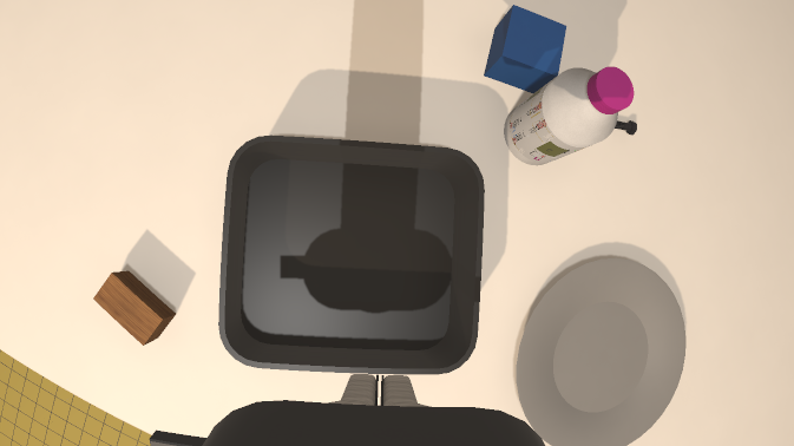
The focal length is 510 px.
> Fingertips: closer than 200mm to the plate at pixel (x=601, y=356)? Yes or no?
No
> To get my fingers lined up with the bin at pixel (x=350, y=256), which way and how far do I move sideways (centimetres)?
About 2.7cm to the left.
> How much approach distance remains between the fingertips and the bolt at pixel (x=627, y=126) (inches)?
It's 11.4in.
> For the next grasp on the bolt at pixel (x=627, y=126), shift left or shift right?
Right, that's it.
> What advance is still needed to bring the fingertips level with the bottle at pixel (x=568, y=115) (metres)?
Looks like 0.177m.
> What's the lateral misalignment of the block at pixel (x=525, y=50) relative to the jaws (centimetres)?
11.6cm to the right, approximately.
